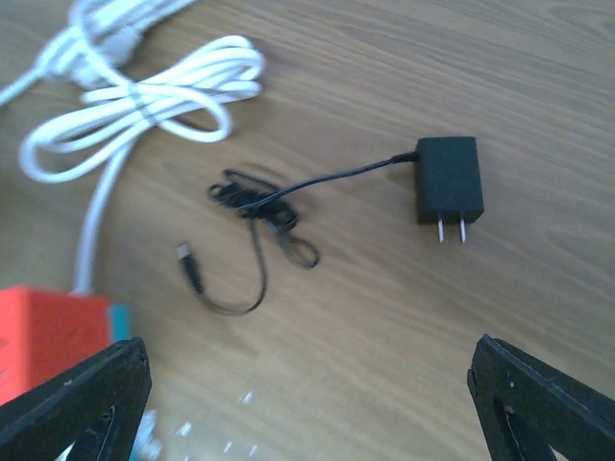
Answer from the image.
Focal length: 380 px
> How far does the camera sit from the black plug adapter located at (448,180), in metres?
0.219
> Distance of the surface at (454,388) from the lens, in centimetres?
21.1
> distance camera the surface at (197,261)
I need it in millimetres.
250
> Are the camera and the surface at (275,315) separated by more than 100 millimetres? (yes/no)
yes
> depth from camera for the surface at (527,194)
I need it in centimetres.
23.8
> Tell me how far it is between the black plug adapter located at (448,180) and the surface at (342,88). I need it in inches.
4.3
